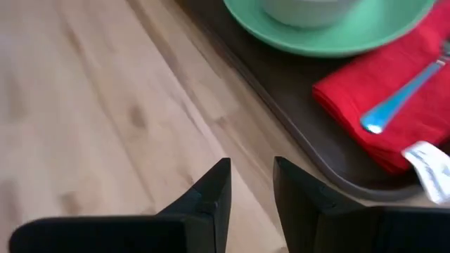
Which way is the white tag from the fingertips, left or right, and how far? Give it in cm. 16.9 right
Give me the side offset to the green plate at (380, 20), measured from the fingertips. Give it in cm. 18.0 right
how far forward must the claw go to be level with the white tag
Give it in cm. 8.1
Which way should I jog the tool to line it up with the red napkin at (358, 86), left or right? right
In the wrist camera, up or down from the end effector centerline, how far is the red napkin? Give it in cm. 1.0 up
Tell me the along-axis distance from the gripper's tips to the green plate. Give it in cm. 21.5
In the wrist cam view, is the green plate up or down from where the gripper points, and by how much? Give it in cm. 8.2 up
